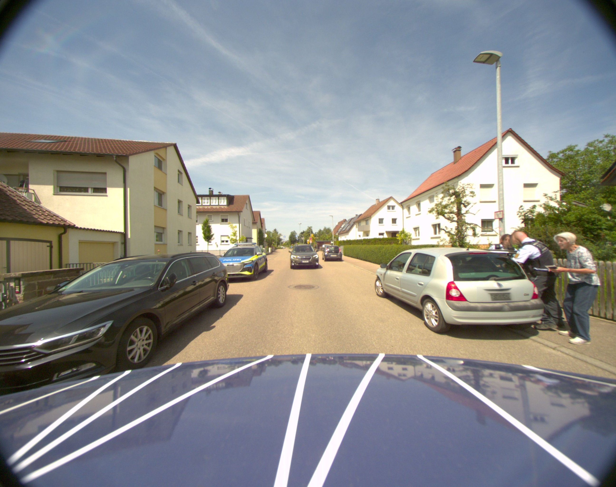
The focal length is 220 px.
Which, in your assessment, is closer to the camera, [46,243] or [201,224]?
[46,243]

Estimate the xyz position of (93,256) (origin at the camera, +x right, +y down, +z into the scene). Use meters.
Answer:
(-10.50, 0.52, 10.54)

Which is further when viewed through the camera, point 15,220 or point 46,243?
point 46,243

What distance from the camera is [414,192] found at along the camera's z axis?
28500mm

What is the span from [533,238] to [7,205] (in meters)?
21.0

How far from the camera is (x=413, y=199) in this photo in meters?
25.9

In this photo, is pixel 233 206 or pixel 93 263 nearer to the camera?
pixel 93 263

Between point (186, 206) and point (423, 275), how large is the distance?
22011 millimetres

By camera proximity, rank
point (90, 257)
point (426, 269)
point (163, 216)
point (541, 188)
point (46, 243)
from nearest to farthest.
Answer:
1. point (426, 269)
2. point (46, 243)
3. point (90, 257)
4. point (163, 216)
5. point (541, 188)

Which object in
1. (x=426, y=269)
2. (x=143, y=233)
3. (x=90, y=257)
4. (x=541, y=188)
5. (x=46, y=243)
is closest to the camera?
(x=426, y=269)

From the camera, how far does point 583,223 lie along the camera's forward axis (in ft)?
31.9

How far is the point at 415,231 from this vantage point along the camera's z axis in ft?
85.7

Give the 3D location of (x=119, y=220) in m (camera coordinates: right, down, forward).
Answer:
(-10.63, -1.42, 12.15)

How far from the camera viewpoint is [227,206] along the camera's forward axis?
3101 centimetres

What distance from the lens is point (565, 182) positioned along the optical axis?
1120 inches

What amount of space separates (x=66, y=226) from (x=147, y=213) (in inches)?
215

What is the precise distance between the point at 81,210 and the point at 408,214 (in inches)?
1170

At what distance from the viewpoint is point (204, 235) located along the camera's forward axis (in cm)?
3011

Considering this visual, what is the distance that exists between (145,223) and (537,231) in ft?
70.2

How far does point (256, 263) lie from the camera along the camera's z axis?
9954 mm

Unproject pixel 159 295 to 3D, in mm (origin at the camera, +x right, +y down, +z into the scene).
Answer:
(-2321, 771, 3343)

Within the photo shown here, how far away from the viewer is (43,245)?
802 centimetres

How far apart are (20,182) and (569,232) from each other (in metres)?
27.5
